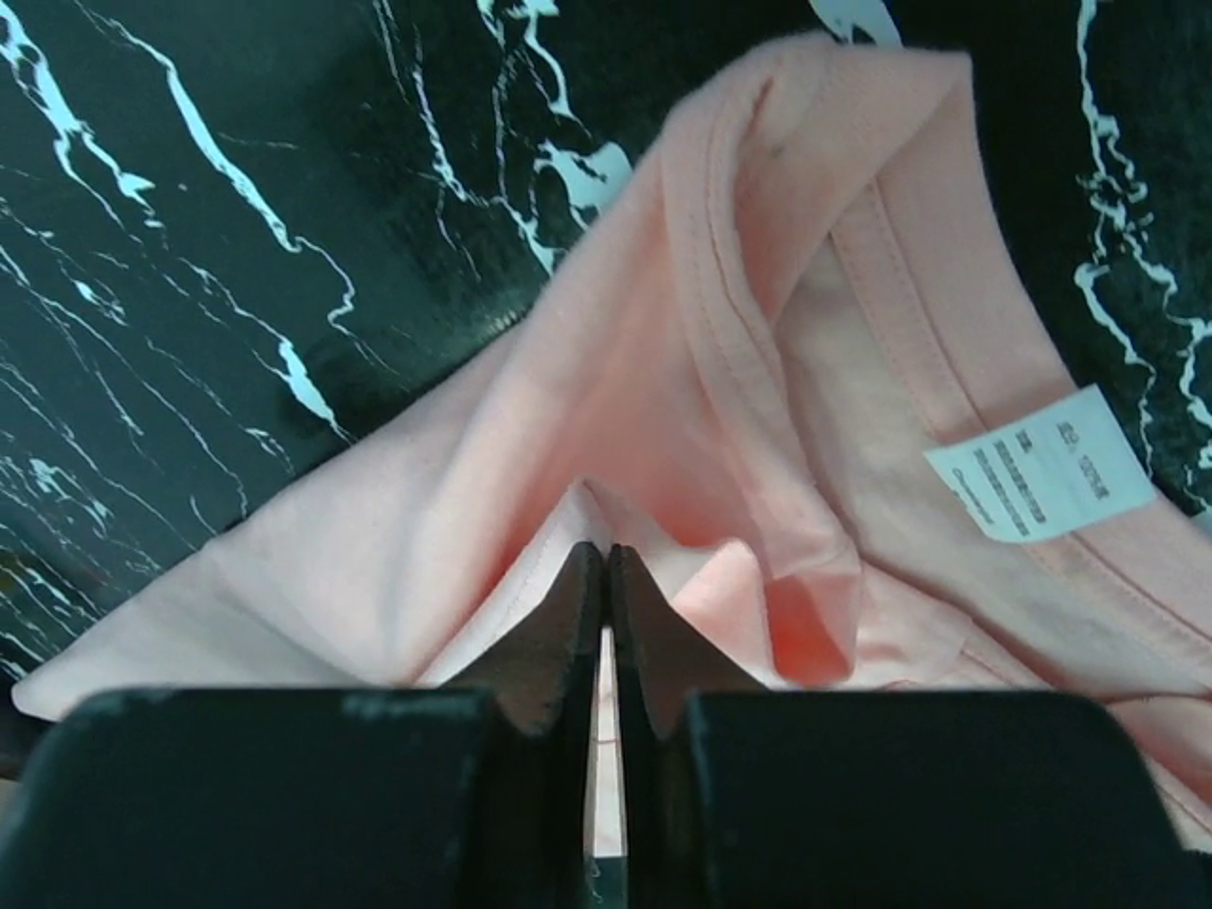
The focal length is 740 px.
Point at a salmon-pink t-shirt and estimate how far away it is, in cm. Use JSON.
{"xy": [792, 313], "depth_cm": 15.0}
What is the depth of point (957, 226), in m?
0.133
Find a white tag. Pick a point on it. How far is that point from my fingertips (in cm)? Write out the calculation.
Where the fingertips would meet: at (604, 559), depth ≈ 14.9 cm
White tag: at (1053, 472), depth ≈ 14.2 cm
Ahead = object depth - fingertip depth = 14.2 - 14.9 = -0.7 cm
Right of the fingertips ≈ 8.7 cm
Down from the fingertips ≈ -1.7 cm
Total distance = sqrt(ahead^2 + right^2 + down^2) = sqrt((-0.7)^2 + 8.7^2 + (-1.7)^2) = 8.9 cm
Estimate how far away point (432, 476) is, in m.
0.202
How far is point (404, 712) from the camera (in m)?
0.034
